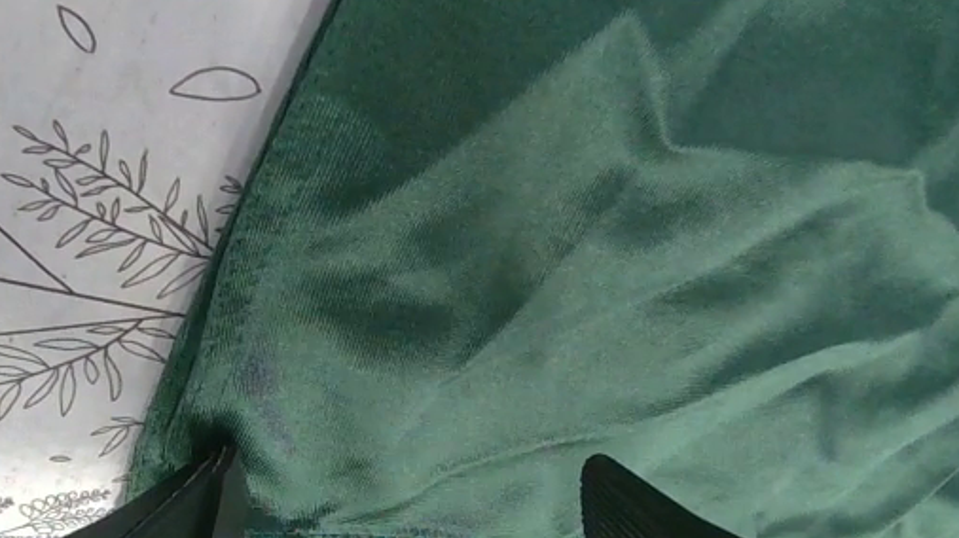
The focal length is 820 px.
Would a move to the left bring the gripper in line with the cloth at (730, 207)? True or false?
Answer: false
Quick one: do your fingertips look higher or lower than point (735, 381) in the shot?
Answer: lower
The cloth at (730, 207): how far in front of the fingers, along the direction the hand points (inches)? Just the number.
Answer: 1.6
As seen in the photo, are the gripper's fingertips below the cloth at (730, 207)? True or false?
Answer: true
